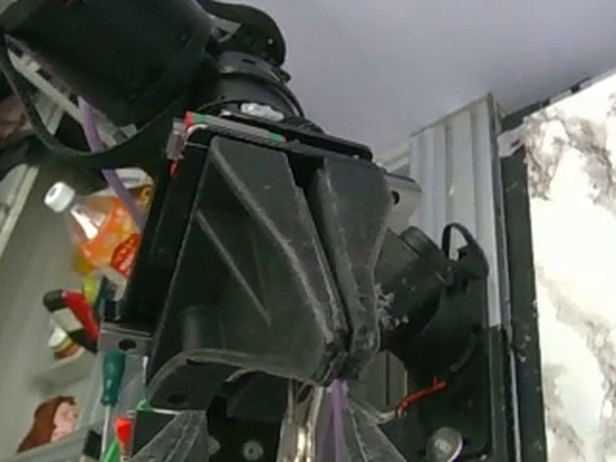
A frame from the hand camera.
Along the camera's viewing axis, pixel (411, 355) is 0.57 m out.
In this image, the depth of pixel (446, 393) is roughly 0.58 m.
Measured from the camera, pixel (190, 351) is 0.22 m away.
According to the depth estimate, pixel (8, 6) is 0.26 m from the camera.
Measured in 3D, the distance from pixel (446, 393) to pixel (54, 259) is 2.20 m.
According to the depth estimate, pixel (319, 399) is 0.17 m from the camera.
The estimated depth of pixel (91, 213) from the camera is 0.84 m.
